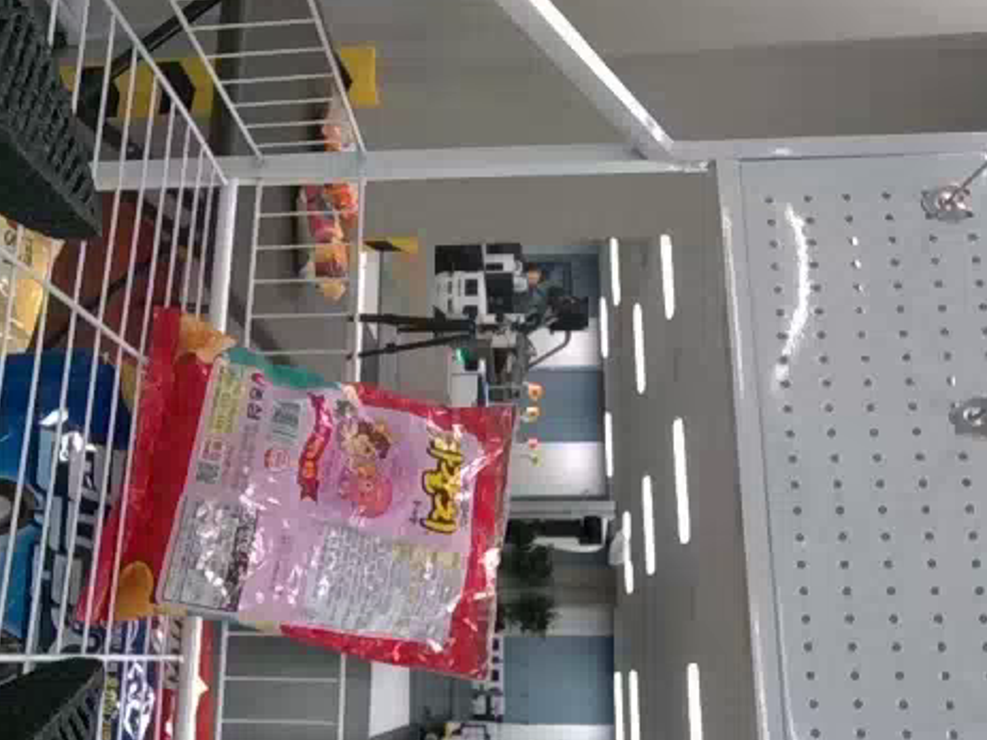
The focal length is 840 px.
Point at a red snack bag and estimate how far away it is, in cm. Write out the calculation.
Pixel: (325, 512)
Opposite edges: (136, 466), (504, 528)
Apparent span = √((504 − 136)² + (528 − 466)²) = 373 px
Real span ≈ 22.0 cm
Depth = focal length × real span ÷ apparent span = 840 × 22.0 ÷ 373 = 49.5 cm
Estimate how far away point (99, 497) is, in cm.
48.6
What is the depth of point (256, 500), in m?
0.45
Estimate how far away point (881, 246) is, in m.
0.53
